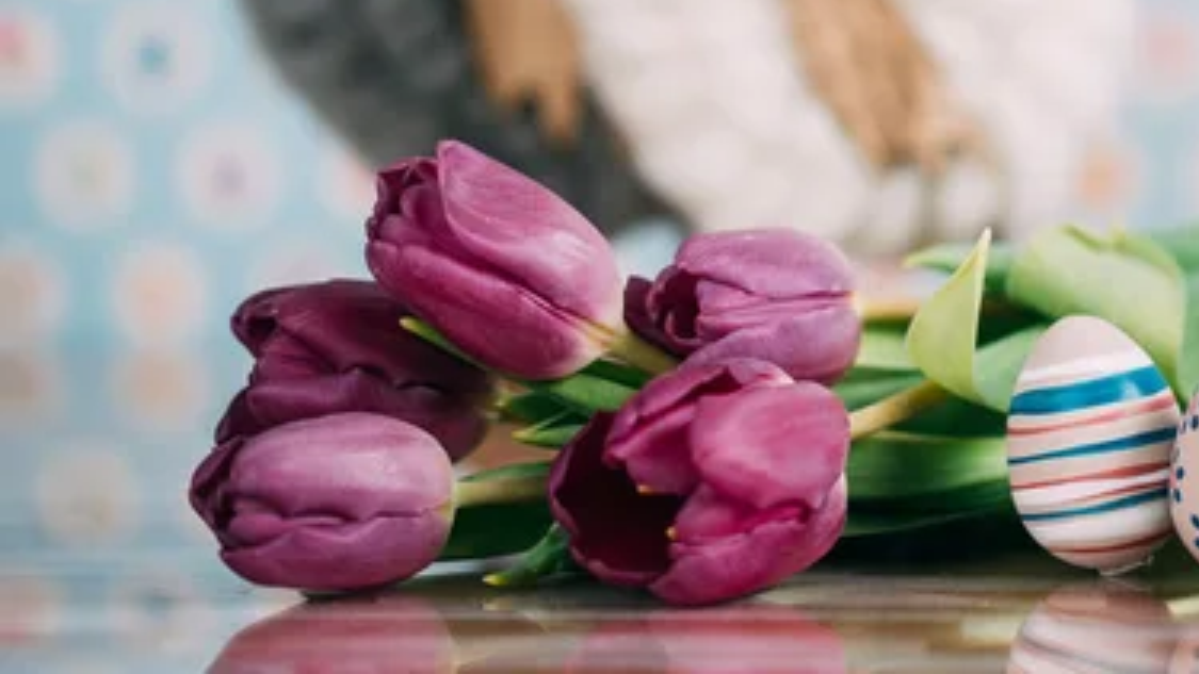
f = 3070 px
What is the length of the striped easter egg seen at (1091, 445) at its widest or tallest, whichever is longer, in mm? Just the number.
54
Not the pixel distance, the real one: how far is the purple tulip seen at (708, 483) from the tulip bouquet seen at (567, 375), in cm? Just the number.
6.1
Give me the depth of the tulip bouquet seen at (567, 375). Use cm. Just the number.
64.7
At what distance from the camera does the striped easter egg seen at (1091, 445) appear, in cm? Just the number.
64.8
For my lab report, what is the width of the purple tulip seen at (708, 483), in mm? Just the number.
46
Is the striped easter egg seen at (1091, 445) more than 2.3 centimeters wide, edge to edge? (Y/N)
Y
